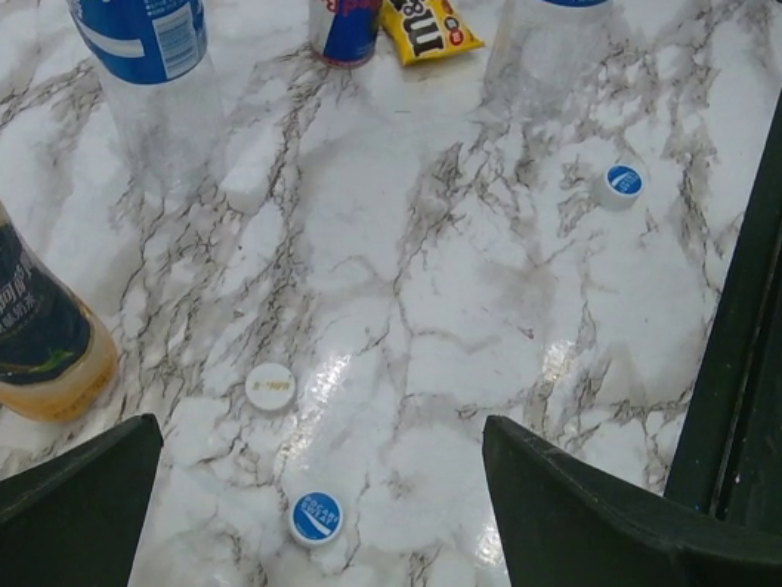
- Which direction, left or right as seen in the image, should the white cap at 621,187 be nudged to get it farther from the yellow candy pack?
a: right b: left
- a: right
- Relative to the yellow candy pack, does the gripper go away from or toward it when sliding slightly right in the camera's view?
a: away from b: toward
- b: toward
- If this image loads line by line from the top down, which of the yellow candy pack or the white cap at 621,187 appears on screen first?
a: the white cap b: the yellow candy pack
- b: the yellow candy pack
